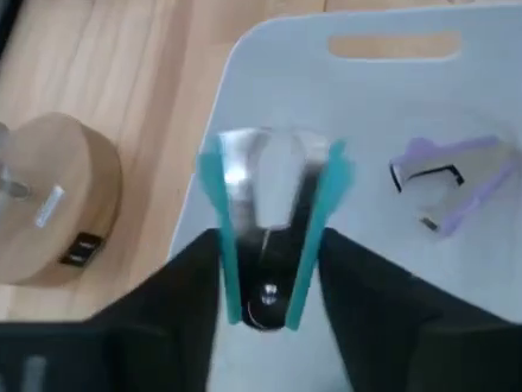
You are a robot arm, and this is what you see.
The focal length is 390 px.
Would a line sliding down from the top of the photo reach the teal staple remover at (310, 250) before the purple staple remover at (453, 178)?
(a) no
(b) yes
a
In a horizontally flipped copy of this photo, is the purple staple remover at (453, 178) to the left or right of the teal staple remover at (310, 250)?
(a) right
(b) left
b
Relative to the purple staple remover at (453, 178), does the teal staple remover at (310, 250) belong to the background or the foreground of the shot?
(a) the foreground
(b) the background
a
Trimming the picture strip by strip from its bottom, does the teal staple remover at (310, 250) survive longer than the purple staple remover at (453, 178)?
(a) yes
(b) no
b
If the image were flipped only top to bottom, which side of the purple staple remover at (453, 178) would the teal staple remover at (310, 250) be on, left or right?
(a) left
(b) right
a
